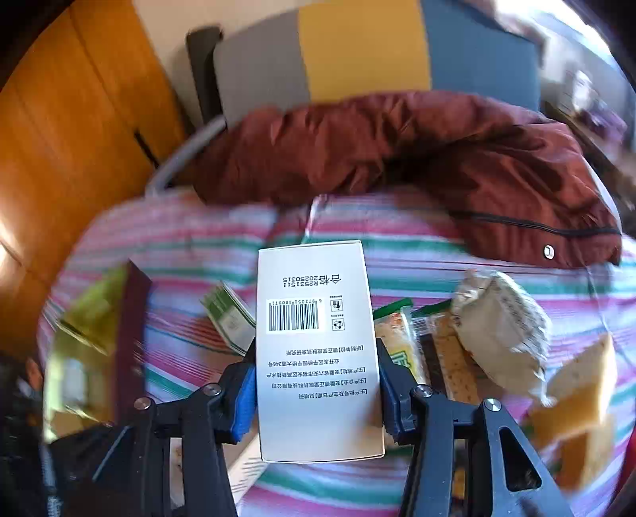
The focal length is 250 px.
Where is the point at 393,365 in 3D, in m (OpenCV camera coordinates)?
(0.031, 0.035, 0.091)

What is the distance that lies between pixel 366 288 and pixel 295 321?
3.3 centimetres

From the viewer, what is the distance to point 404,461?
132 mm

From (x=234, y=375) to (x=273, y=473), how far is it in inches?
4.94

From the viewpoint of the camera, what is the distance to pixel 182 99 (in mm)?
946

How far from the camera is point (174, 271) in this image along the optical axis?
0.938ft

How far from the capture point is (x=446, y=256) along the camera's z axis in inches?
8.42

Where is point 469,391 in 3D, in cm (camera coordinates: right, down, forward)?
(10.7, 7.9, 13.5)

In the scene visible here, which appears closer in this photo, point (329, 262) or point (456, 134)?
point (329, 262)

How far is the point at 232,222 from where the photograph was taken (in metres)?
0.305

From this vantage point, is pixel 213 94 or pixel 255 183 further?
pixel 213 94

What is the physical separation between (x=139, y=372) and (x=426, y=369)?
0.894ft

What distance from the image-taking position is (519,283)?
0.180 metres

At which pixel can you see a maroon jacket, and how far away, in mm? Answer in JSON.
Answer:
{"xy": [417, 147], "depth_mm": 227}

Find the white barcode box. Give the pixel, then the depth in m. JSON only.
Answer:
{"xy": [314, 346], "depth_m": 0.094}

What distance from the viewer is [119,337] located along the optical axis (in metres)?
0.186

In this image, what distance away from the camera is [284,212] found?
29.7 cm

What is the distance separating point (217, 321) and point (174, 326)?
0.291 feet

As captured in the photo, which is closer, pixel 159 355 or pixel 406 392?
pixel 406 392
